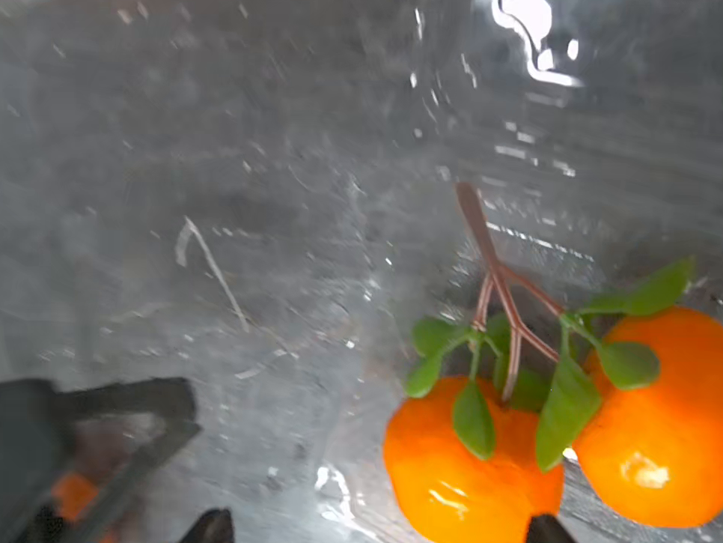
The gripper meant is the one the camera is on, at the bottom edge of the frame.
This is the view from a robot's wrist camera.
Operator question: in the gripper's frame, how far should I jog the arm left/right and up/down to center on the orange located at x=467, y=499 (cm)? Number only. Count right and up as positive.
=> [+2.6, -5.1]
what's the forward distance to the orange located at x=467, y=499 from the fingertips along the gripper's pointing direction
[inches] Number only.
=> 1.9
